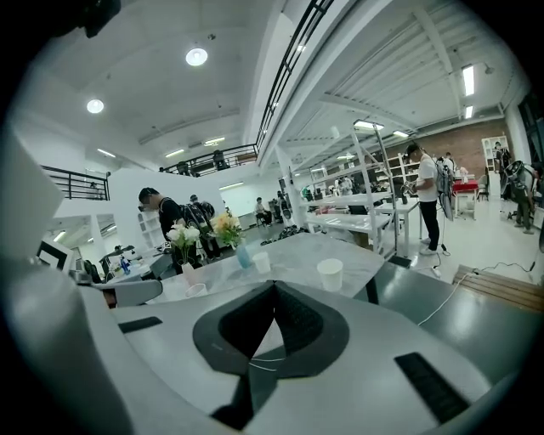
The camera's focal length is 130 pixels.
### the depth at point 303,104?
5.1 ft.

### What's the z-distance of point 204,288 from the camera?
1.2 ft.

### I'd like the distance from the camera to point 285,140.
9.4 ft.

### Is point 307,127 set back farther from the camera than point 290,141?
No.

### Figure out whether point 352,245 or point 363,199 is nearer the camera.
Point 352,245.

